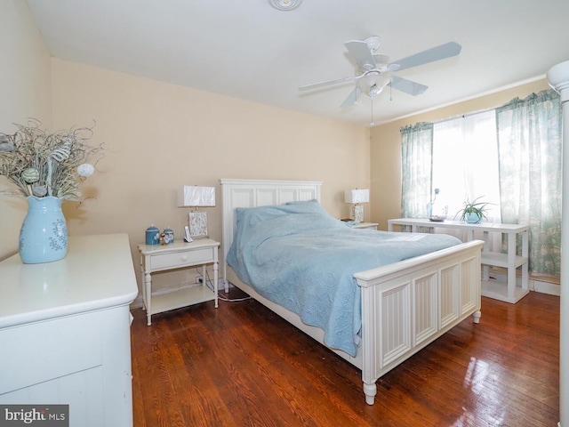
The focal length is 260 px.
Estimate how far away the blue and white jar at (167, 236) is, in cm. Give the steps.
Edges: (167, 227), (167, 244)
Real size ≈ 17.0 cm
Apparent size = 244 - 227 = 17 px
Depth = focal length × real size / apparent size = 260 × 17.0 / 17 = 260.0 cm
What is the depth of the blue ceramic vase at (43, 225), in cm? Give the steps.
Edges: (44, 196), (44, 263)
Real size ≈ 27.3 cm
Apparent size = 263 - 196 = 67 px
Depth = focal length × real size / apparent size = 260 × 27.3 / 67 = 105.9 cm
